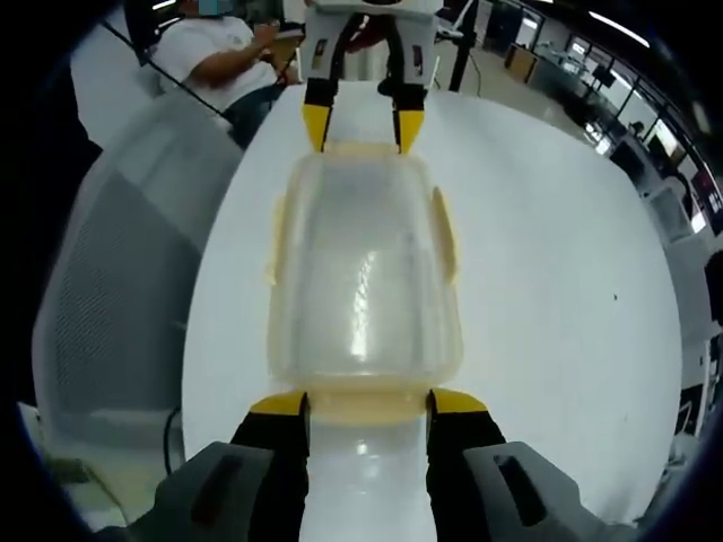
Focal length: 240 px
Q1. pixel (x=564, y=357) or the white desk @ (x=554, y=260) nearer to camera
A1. pixel (x=564, y=357)

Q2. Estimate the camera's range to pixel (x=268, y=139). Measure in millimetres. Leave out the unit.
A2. 308

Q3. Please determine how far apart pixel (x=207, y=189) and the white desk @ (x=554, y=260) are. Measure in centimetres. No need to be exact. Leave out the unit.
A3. 48

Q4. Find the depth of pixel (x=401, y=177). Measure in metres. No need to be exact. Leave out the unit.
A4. 0.22

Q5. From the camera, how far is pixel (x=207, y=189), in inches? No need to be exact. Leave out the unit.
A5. 10

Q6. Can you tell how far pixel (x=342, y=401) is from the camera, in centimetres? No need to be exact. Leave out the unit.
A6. 12

